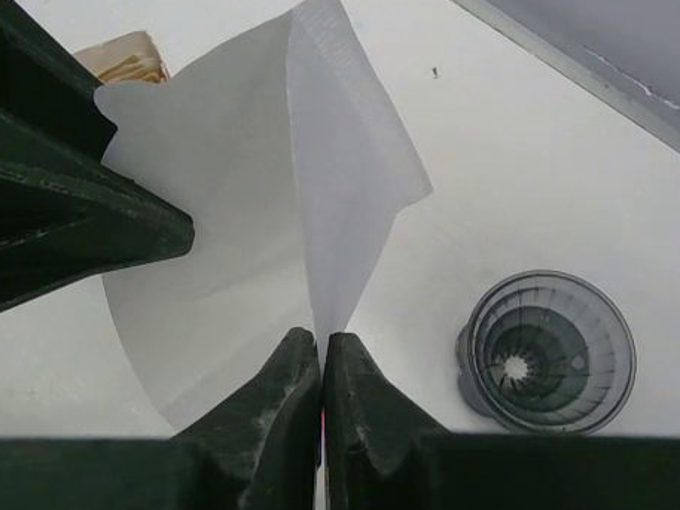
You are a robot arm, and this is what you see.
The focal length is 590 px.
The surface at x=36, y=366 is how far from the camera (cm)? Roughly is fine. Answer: 45 centimetres
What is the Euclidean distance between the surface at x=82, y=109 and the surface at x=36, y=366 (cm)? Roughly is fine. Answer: 37 centimetres
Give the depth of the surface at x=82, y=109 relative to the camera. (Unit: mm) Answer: 141 millimetres
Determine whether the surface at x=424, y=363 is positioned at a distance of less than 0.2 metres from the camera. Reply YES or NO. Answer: NO
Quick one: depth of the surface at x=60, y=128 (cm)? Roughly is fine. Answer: 14 centimetres
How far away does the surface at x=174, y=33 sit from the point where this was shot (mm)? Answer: 536 millimetres
